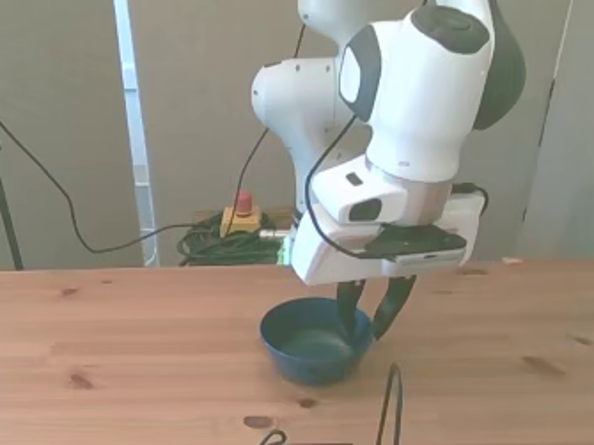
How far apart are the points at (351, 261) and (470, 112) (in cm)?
17.5
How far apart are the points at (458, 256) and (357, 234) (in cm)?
13.4
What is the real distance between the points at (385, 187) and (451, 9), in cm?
15.5
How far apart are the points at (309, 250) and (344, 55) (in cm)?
19.6
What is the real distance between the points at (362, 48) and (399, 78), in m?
0.077
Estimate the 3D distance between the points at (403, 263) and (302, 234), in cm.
11.5
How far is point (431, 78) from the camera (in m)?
0.567
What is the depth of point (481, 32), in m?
0.568
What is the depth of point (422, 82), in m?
0.571
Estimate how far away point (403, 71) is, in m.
0.579
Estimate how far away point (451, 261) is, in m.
0.731
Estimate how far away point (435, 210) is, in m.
0.645
